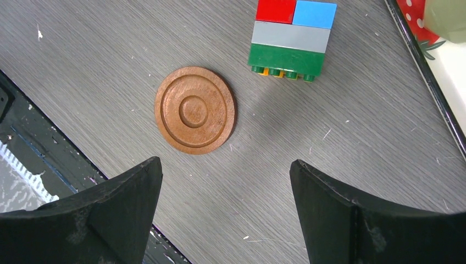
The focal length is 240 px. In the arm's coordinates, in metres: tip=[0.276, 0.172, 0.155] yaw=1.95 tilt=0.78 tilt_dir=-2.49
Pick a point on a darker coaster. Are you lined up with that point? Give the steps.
Darker coaster: pixel (194, 103)
Spot straight below the gripper: (258, 134)
Offset right in the image ~ -0.079 m
Offset up in the image ~ 0.038 m
Image right, in the arm's axes = (cos(yaw), sin(yaw)) = (cos(1.95), sin(1.95)) = (-0.370, 0.929)
Image up, in the arm's axes = (-sin(yaw), cos(yaw)) = (-0.929, -0.370)
Move = offset right * image right + offset up * image up = -0.079 * (-0.370, 0.929) + 0.038 * (-0.929, -0.370) = (-0.006, -0.087) m
Target = tip + move = (0.276, 0.172) + (-0.006, -0.087) = (0.270, 0.085) m
Length of the move = sqrt((-0.006)**2 + (-0.087)**2) = 0.087 m
Lined up (within 0.02 m)? 0.087 >= 0.02, so no
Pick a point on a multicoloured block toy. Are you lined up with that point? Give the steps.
Multicoloured block toy: pixel (293, 23)
Spot straight below the gripper: (258, 134)
Offset right in the image ~ 0.039 m
Offset up in the image ~ 0.104 m
Image right, in the arm's axes = (cos(yaw), sin(yaw)) = (cos(1.95), sin(1.95)) = (-0.370, 0.929)
Image up, in the arm's axes = (-sin(yaw), cos(yaw)) = (-0.929, -0.370)
Move = offset right * image right + offset up * image up = 0.039 * (-0.370, 0.929) + 0.104 * (-0.929, -0.370) = (-0.111, -0.002) m
Target = tip + move = (0.276, 0.172) + (-0.111, -0.002) = (0.165, 0.170) m
Length of the move = sqrt((-0.111)**2 + (-0.002)**2) = 0.111 m
Lined up (within 0.02 m)? 0.111 >= 0.02, so no
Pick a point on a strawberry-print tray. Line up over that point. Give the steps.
Strawberry-print tray: pixel (439, 55)
Spot straight below the gripper: (258, 134)
Offset right in the image ~ 0.174 m
Offset up in the image ~ 0.082 m
Image right, in the arm's axes = (cos(yaw), sin(yaw)) = (cos(1.95), sin(1.95)) = (-0.370, 0.929)
Image up, in the arm's axes = (-sin(yaw), cos(yaw)) = (-0.929, -0.370)
Move = offset right * image right + offset up * image up = 0.174 * (-0.370, 0.929) + 0.082 * (-0.929, -0.370) = (-0.141, 0.131) m
Target = tip + move = (0.276, 0.172) + (-0.141, 0.131) = (0.135, 0.303) m
Length of the move = sqrt((-0.141)**2 + 0.131**2) = 0.192 m
Lined up already (within 0.02 m)? 0.192 >= 0.02, so no
